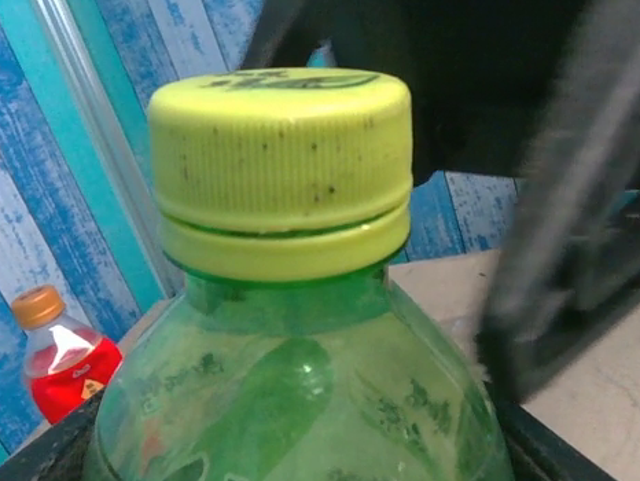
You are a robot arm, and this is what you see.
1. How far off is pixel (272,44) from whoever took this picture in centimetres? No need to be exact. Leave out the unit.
10
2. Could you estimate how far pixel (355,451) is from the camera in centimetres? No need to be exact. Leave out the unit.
6
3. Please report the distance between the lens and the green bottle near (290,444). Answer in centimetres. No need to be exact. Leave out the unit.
6
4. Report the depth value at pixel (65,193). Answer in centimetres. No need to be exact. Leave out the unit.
75
